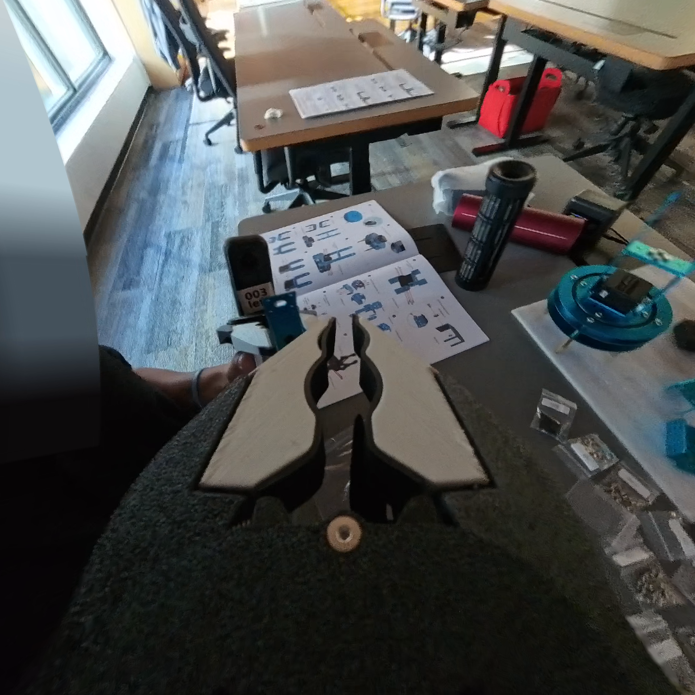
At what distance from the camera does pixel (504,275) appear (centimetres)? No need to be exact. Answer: 50 centimeters
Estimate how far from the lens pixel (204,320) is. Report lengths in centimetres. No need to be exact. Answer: 152 centimeters
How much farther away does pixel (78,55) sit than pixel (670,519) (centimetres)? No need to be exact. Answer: 245 centimeters
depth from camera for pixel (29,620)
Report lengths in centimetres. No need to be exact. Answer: 19 centimeters
